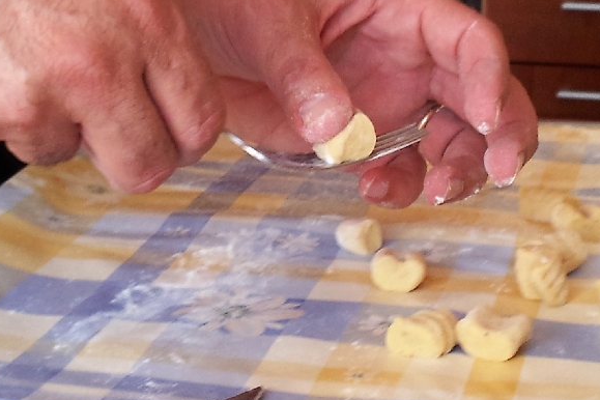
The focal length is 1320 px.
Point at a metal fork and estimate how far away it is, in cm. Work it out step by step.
Pixel: (317, 163)
Edge pixels: (249, 154), (427, 134)
Apparent size = sqrt((427 - 249)^2 + (154 - 134)^2) = 179 px
True size ≈ 8.9 cm
Distance from the camera = focal length * true size / apparent size = 1320 * 8.9 / 179 = 65.6 cm
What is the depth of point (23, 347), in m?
0.643
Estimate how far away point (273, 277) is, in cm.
69.6
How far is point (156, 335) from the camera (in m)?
0.648
